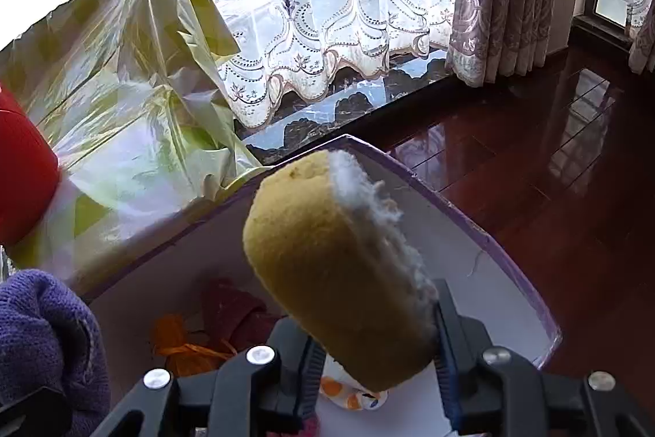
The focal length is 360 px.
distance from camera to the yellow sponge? 0.071 m.
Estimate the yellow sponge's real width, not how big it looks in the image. 0.033 m.
